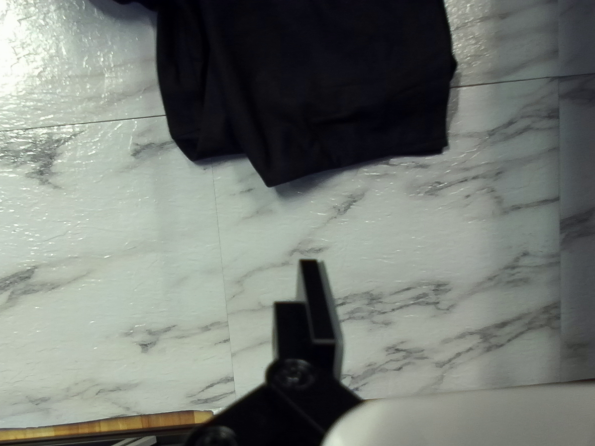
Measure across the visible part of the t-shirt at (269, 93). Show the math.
Real size ~ 24.4 cm
Edges: (161, 93), (448, 93)
Apparent size = 448 - 161 = 287 px
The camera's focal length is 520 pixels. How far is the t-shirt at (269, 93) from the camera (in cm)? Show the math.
Depth = focal length * real size / apparent size = 520 * 24.4 / 287 = 44.2 cm
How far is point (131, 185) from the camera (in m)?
0.464
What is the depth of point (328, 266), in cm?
47.6
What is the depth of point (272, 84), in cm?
44.0
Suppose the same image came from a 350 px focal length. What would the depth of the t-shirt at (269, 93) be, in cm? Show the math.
Depth = focal length * real size / apparent size = 350 * 24.4 / 287 = 29.8 cm
